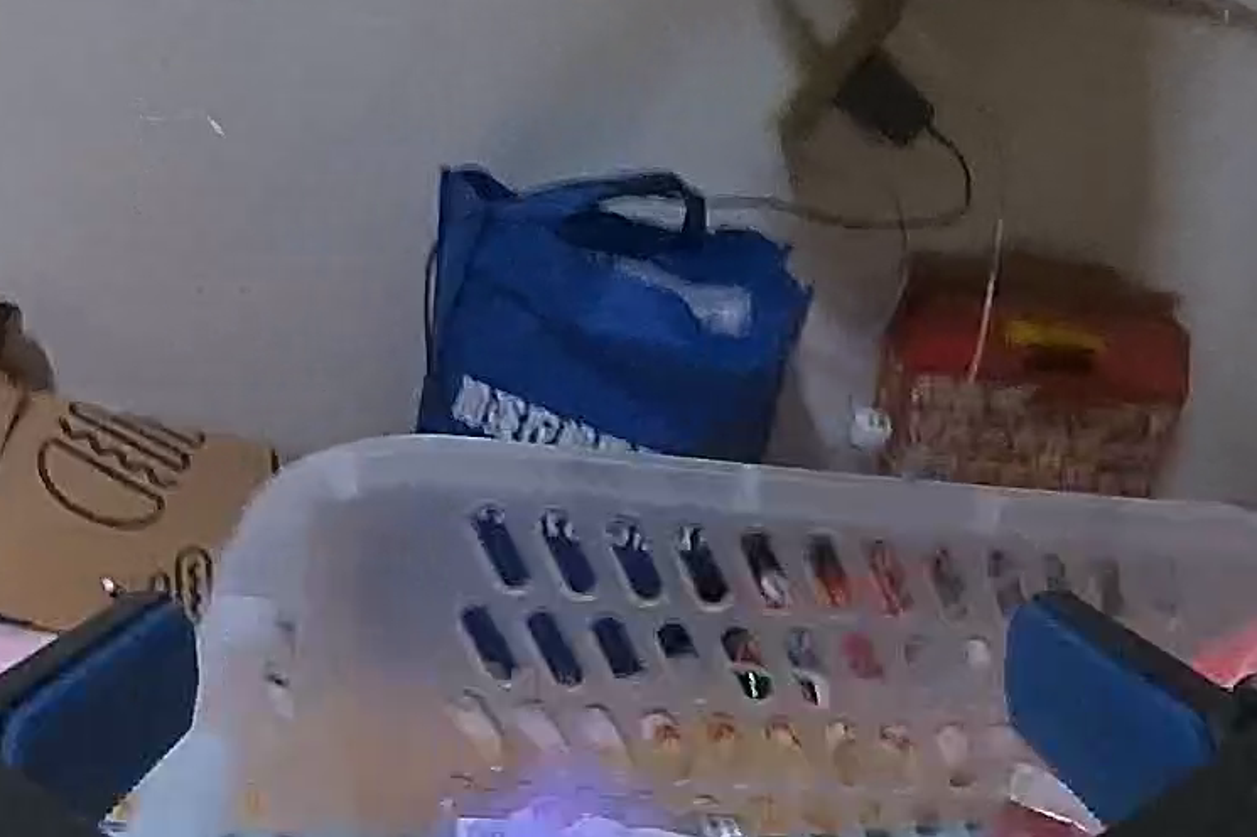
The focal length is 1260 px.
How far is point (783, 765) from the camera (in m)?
0.32
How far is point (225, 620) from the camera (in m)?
0.22
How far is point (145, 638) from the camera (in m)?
0.12
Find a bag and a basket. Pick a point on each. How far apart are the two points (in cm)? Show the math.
Bag: pixel (584, 326), depth ≈ 82.4 cm
Basket: pixel (434, 623), depth ≈ 29.8 cm
Offset across the image ≈ 7.5 cm
Depth offset = 82.4 - 29.8 = 52.6 cm
Total distance = sqrt(offset across the image^2 + depth offset^2) = sqrt(7.5^2 + 52.6^2) = 53.1 cm
